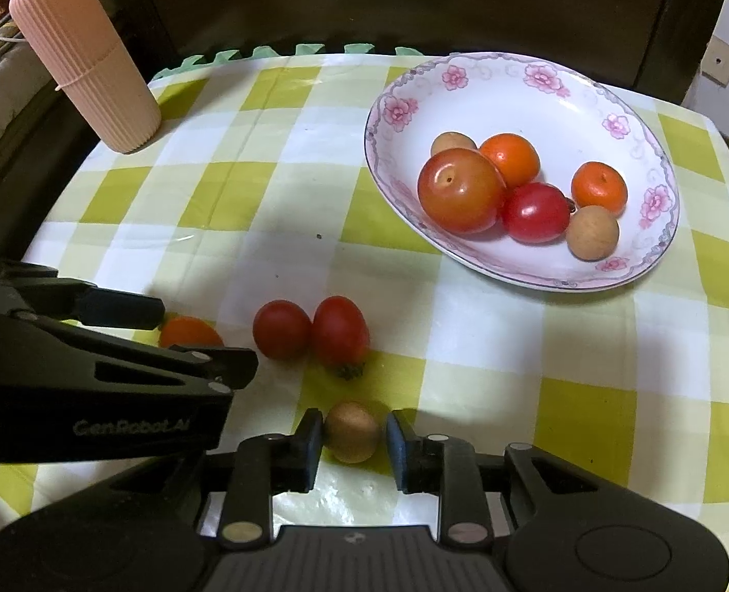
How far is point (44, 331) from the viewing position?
78mm

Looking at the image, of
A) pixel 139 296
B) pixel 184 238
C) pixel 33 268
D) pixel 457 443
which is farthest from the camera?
pixel 184 238

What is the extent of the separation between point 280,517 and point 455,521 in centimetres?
12.5

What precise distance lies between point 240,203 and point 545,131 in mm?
200

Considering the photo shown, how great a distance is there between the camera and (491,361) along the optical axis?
17.1 centimetres

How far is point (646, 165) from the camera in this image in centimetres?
17.6

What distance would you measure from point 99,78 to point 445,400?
0.310 metres

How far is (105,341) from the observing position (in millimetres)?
92

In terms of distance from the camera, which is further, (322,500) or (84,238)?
(84,238)

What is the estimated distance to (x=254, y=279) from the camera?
204mm

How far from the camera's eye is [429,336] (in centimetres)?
18.0

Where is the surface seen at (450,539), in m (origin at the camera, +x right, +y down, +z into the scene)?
(0.015, 0.040, 0.053)

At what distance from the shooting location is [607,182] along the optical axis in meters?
0.166

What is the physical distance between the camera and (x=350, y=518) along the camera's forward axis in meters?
0.149

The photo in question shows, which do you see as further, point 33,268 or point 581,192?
point 581,192

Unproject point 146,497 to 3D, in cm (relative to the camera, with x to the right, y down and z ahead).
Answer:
(-4.2, 3.8, 5.7)

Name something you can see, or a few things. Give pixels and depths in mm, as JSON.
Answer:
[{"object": "small brown fruit", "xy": [352, 432], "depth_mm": 131}, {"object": "white floral plate", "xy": [505, 76], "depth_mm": 221}, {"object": "small orange", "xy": [191, 333], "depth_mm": 167}, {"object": "tall pink ribbed cylinder", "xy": [88, 71], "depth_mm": 184}]

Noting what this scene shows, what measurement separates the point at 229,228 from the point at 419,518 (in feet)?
0.622
